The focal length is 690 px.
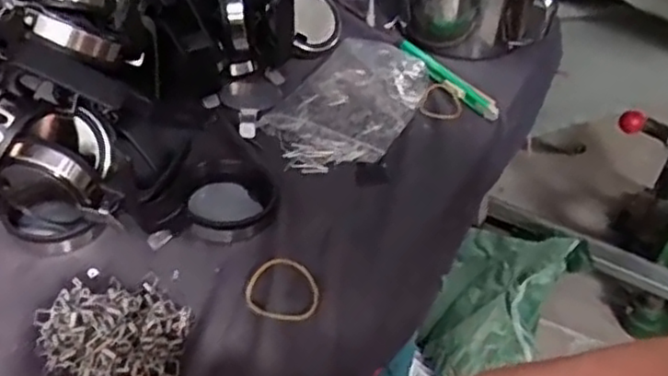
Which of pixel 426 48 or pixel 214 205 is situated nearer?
pixel 214 205

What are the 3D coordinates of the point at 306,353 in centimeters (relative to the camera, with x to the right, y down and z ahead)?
(-1.6, 9.9, 41.2)

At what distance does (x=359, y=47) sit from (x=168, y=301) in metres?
0.321

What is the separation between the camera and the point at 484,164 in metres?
0.598

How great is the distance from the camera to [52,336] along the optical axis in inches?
15.65

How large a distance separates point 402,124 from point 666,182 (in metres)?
0.789

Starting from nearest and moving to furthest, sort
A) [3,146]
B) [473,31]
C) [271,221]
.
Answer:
[3,146] → [271,221] → [473,31]

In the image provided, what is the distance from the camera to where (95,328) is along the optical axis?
39.2 cm

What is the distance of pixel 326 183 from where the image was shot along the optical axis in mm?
533

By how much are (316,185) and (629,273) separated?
59.4cm

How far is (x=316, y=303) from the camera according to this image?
438 mm

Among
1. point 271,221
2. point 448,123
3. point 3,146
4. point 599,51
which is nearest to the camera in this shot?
point 3,146

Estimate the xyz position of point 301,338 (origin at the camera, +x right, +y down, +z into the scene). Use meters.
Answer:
(-0.020, 0.091, 0.418)

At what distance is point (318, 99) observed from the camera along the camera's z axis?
0.605 meters

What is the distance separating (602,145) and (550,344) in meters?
0.435

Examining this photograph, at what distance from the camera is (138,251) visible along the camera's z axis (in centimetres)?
47.6

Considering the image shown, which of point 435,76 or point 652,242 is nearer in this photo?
point 435,76

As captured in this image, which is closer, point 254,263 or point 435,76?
point 254,263

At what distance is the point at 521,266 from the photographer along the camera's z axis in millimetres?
841

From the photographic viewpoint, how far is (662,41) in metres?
0.742

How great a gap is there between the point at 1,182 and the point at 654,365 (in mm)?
407

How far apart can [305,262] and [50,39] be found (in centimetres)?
21.7

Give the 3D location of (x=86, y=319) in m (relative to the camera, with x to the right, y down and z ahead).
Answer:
(-0.143, 0.076, 0.400)
